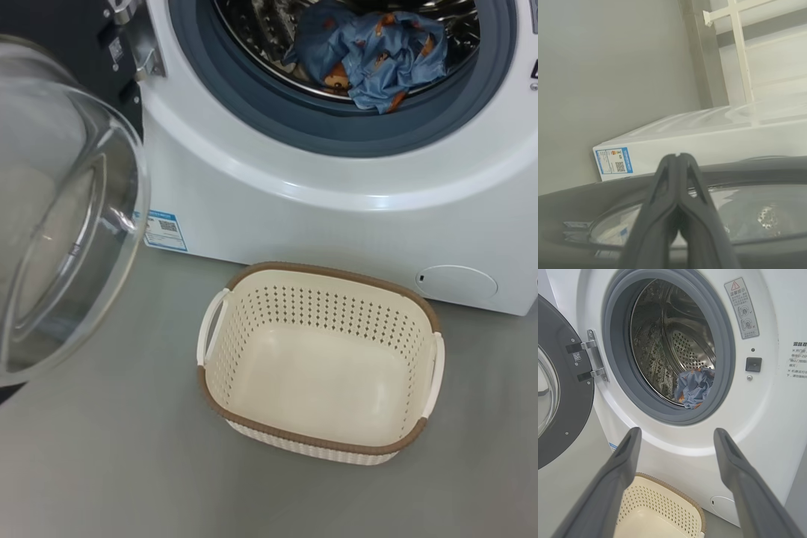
What depth does the camera see pixel [541, 176] at? 61.7 centimetres
What depth does the camera see pixel [540, 5] at? 68.4 centimetres
What depth does the camera see pixel [623, 172] at? 66.2 centimetres
What depth does the camera see pixel [793, 147] at? 45.9 centimetres
What depth does the camera see pixel [568, 91] at? 72.5 centimetres
